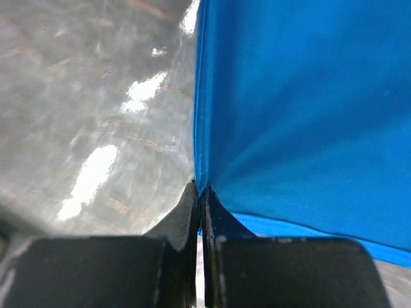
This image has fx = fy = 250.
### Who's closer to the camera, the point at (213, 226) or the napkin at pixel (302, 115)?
point at (213, 226)

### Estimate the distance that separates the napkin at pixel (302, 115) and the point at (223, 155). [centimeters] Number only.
4.6

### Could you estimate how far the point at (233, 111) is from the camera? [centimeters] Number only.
12.9

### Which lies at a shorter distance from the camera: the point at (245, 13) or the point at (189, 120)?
point at (245, 13)

